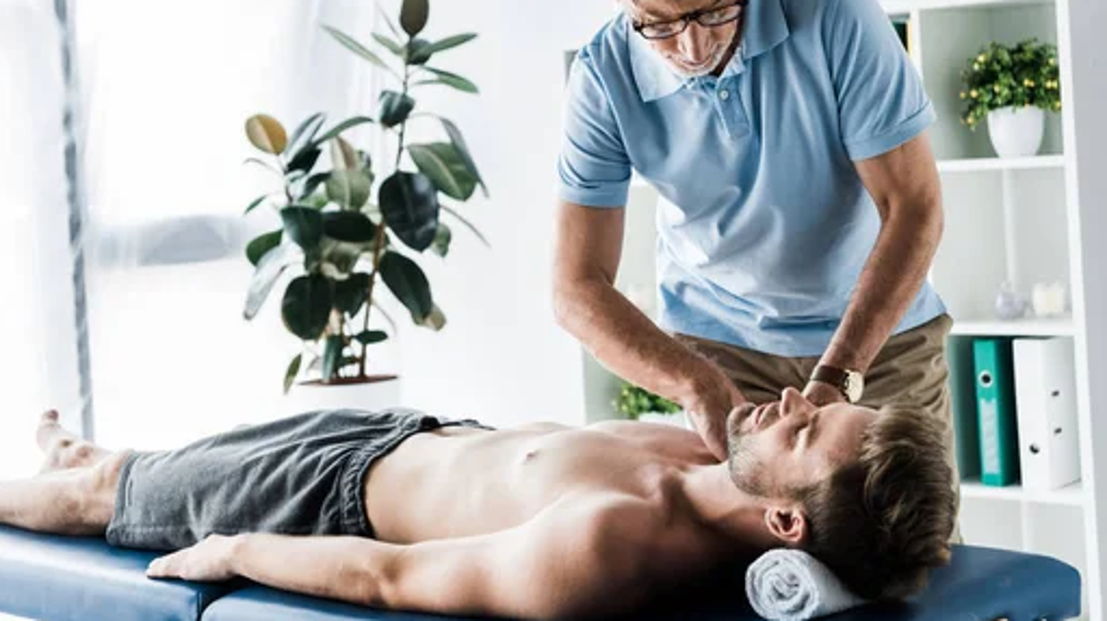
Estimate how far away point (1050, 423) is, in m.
2.982
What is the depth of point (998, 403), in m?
3.043
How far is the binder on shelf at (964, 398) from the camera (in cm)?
312.3
